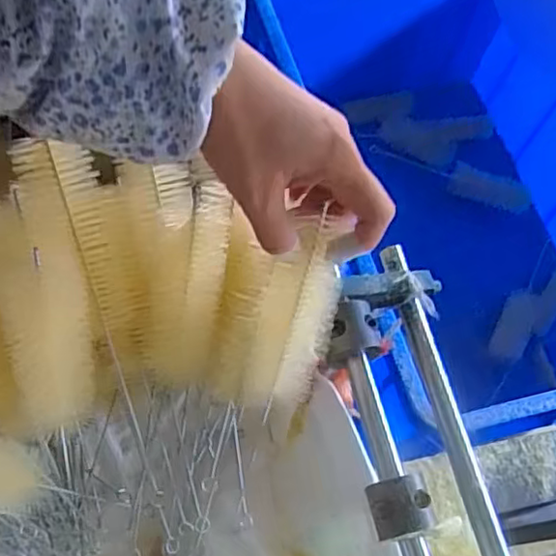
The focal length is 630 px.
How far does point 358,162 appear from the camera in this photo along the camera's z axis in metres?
0.318

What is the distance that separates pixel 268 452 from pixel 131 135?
26.2 cm

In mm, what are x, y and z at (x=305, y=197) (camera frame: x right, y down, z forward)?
(14, -41, 380)

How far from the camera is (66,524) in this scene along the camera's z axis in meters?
0.413

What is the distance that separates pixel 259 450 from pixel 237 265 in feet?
0.482

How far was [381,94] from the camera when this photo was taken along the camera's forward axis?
107.7 cm

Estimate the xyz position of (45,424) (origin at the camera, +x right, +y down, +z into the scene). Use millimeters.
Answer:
(-135, 86, 347)

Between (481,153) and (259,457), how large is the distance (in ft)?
2.380

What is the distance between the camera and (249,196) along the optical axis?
0.315 metres

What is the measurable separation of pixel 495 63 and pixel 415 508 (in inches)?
34.74

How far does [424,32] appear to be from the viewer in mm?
1030

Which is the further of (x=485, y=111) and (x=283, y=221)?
(x=485, y=111)

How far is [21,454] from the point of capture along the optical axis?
35.4cm

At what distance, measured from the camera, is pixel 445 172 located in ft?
3.239

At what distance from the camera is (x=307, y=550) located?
1.433 feet

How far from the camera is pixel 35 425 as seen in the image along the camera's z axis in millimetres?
343

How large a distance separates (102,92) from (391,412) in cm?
48.4

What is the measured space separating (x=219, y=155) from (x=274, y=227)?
0.151ft

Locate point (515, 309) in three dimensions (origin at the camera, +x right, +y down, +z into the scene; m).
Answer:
(0.322, 0.054, 0.909)
